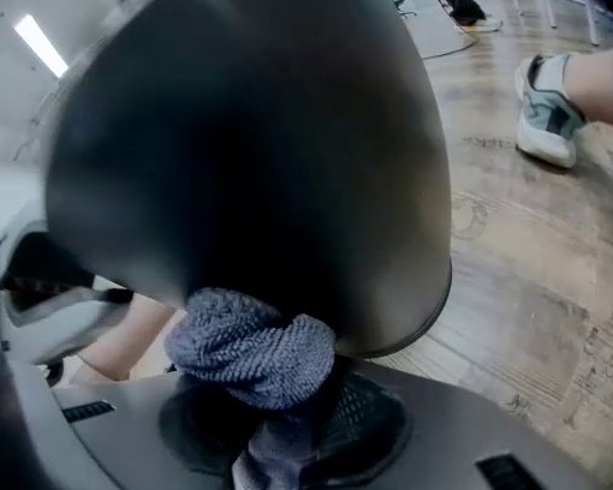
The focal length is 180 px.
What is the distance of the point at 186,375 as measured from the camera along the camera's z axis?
0.055m

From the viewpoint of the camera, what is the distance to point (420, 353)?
0.509 feet

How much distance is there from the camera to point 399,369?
15.7cm

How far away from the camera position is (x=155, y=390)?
0.040 meters

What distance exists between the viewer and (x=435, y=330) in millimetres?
159

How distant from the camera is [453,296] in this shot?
16.6 centimetres

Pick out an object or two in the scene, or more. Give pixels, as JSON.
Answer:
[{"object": "bunched blue-grey knit cloth", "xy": [255, 350]}]

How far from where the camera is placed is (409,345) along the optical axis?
16.4cm
